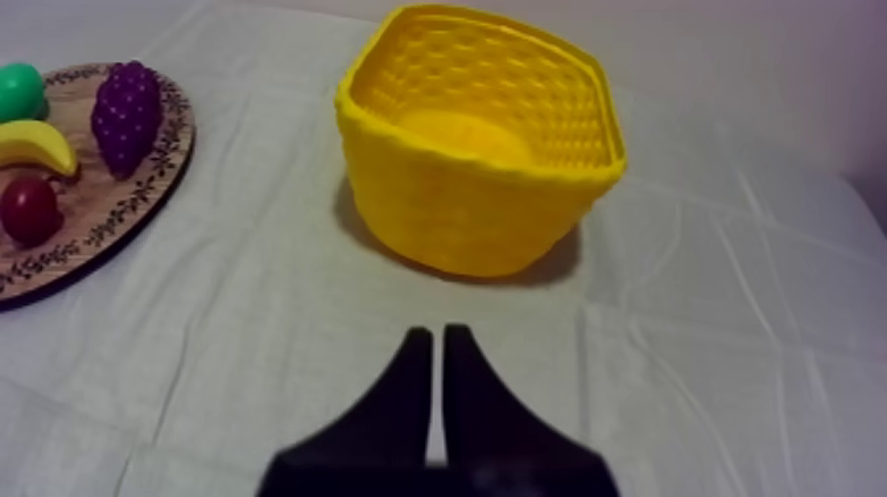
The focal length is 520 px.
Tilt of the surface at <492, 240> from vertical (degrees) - 5 degrees
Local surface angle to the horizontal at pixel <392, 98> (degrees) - 80 degrees
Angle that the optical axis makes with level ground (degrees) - 47 degrees
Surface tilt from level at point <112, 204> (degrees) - 9 degrees
